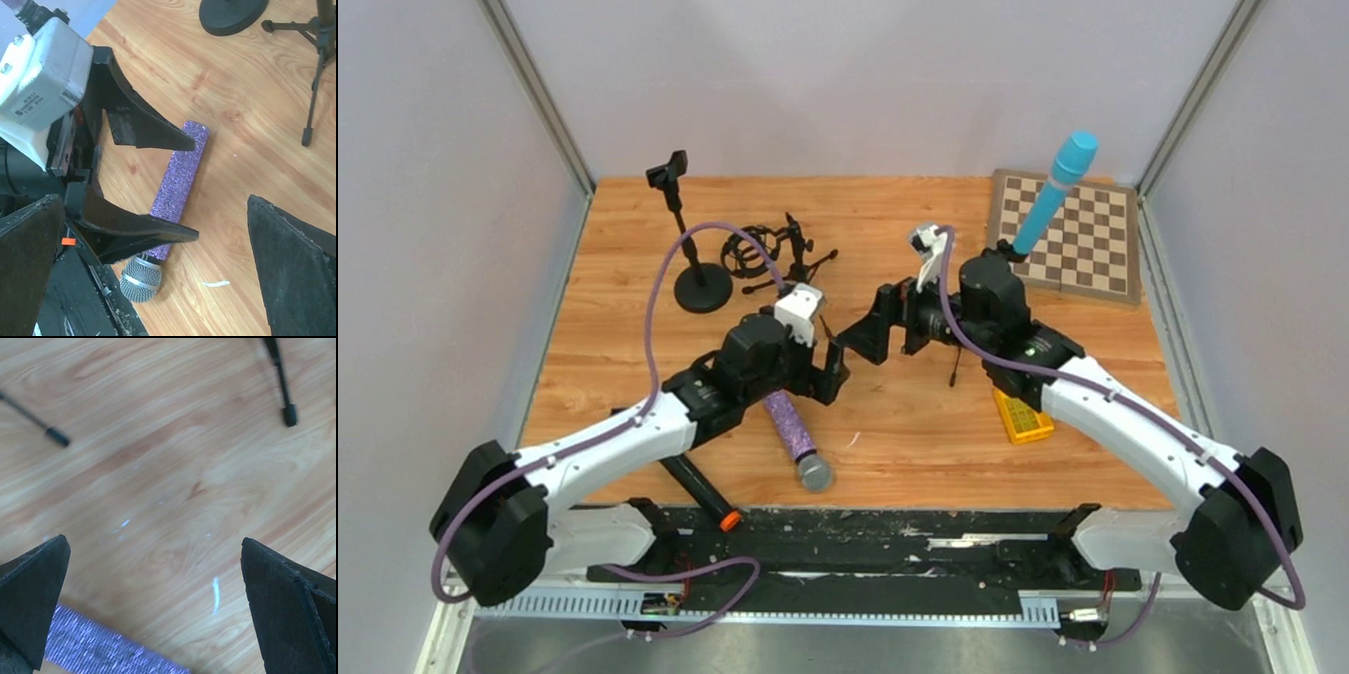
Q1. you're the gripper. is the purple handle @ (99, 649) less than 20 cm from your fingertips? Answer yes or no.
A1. yes

